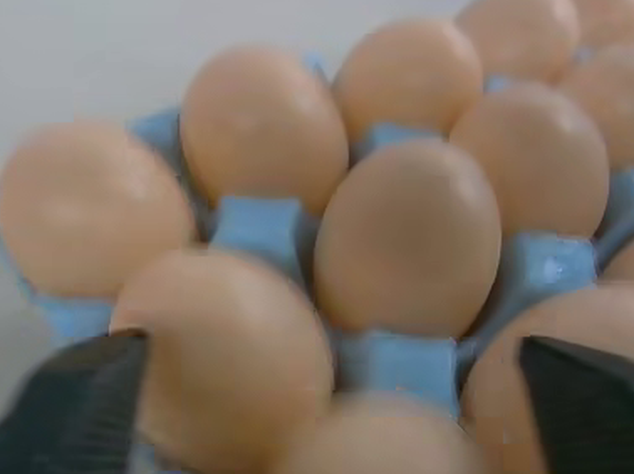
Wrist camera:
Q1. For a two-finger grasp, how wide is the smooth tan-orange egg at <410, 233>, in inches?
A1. 1.4 in

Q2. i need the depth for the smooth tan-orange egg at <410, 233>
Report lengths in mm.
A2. 120 mm

